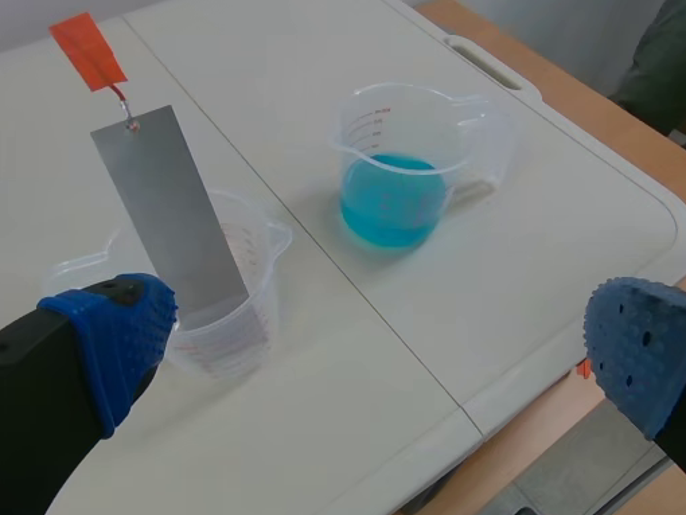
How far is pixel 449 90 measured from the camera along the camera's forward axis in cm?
50.6

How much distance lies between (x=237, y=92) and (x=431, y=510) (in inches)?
17.11

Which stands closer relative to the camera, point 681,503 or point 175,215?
point 175,215

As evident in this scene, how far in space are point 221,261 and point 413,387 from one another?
13.9 cm

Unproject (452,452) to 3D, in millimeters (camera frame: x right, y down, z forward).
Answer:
(63, 113, 301)

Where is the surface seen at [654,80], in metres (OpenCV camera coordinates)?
(0.672, -0.384, 1.166)

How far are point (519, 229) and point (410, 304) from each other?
113 millimetres

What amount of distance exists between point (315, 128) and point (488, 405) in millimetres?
272

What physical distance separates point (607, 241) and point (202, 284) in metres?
0.299

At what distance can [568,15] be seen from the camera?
124.0 cm

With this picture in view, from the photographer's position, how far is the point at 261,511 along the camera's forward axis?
0.904 ft

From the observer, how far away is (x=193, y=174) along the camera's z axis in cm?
28.7

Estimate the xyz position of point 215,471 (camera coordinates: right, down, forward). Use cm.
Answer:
(-7.1, 11.9, 28.7)

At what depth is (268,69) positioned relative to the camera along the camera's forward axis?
1.670 ft

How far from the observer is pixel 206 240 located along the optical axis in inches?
11.75

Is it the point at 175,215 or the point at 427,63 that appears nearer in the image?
the point at 175,215

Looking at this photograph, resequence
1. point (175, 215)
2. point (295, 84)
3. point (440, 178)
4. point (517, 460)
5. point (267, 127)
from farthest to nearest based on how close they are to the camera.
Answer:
point (517, 460), point (295, 84), point (267, 127), point (440, 178), point (175, 215)

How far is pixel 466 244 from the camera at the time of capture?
15.51 inches

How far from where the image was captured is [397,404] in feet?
1.038

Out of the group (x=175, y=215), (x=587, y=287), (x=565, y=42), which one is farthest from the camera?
(x=565, y=42)

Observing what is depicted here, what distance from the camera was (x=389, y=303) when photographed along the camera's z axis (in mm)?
359

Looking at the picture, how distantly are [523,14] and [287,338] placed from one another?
107.5cm

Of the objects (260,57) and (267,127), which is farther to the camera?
(260,57)
